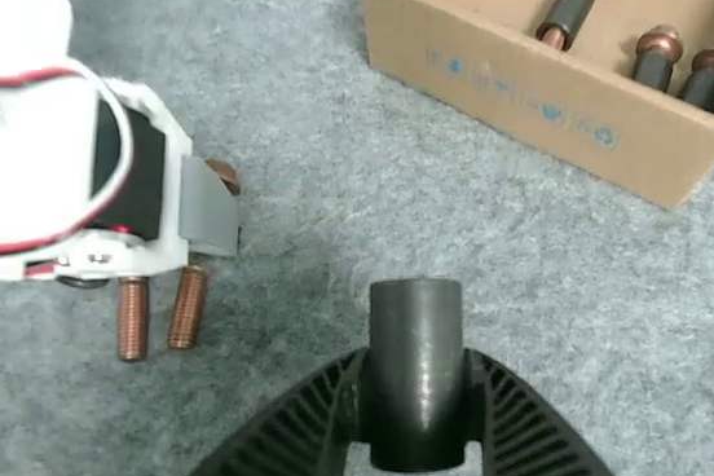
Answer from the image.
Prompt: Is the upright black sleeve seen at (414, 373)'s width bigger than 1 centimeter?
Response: yes

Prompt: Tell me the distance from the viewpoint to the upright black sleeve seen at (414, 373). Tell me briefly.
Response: The z-distance from the camera to the upright black sleeve seen at (414, 373) is 11.0 centimeters.

